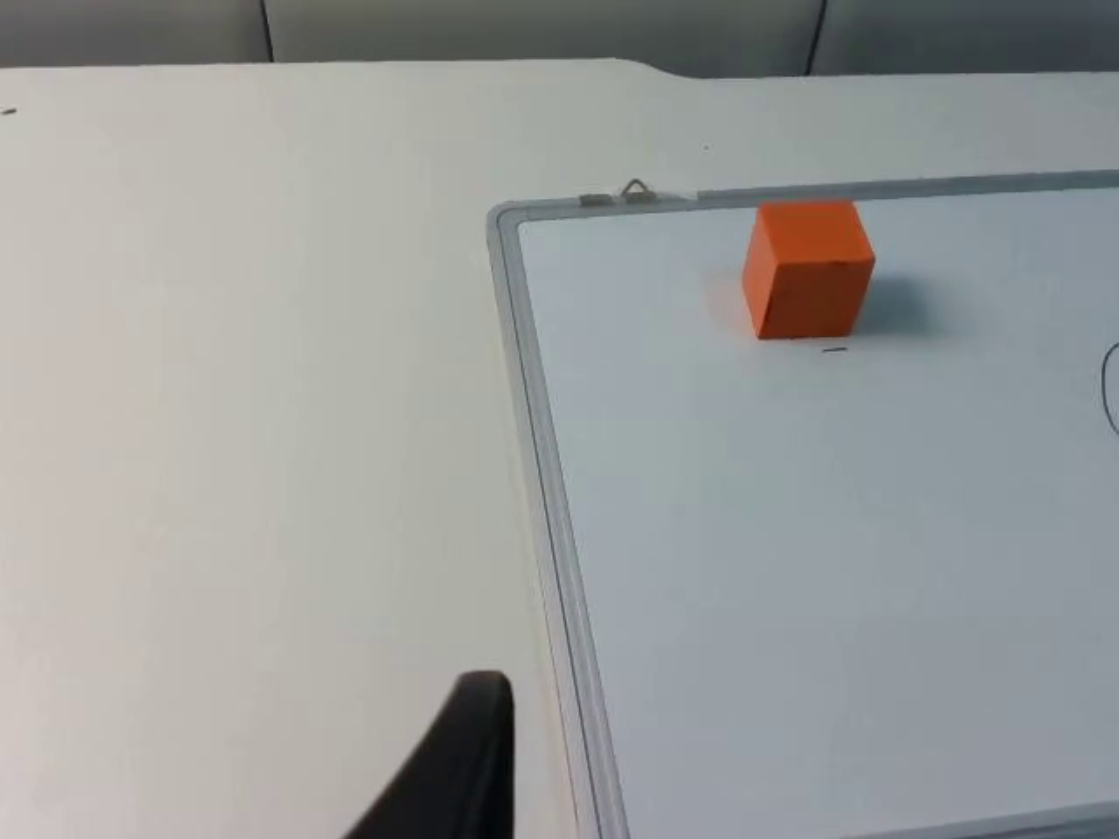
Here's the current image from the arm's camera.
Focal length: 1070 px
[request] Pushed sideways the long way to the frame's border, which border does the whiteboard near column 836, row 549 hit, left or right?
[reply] Left.
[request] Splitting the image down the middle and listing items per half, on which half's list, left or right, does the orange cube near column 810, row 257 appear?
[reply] Right.
